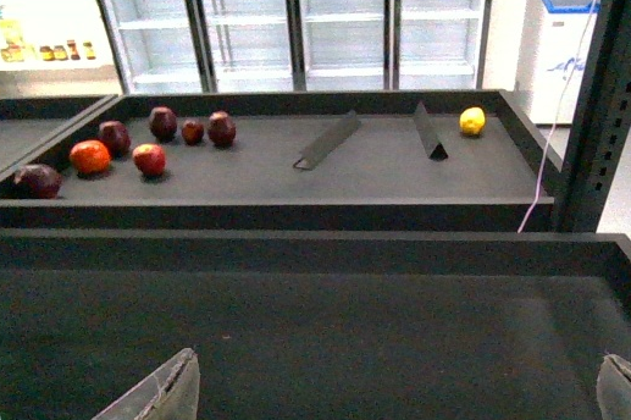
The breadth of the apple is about 0.071 meters.
